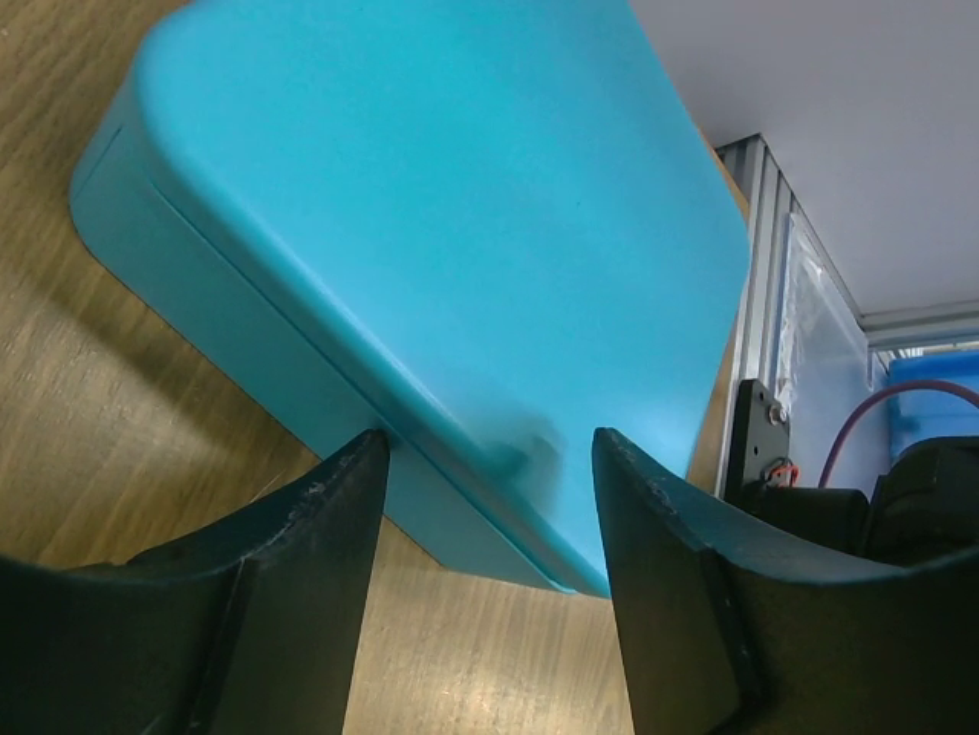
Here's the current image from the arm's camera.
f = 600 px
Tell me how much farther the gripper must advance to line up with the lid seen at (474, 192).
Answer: 5.0 centimeters.
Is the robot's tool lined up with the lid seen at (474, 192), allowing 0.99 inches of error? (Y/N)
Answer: N
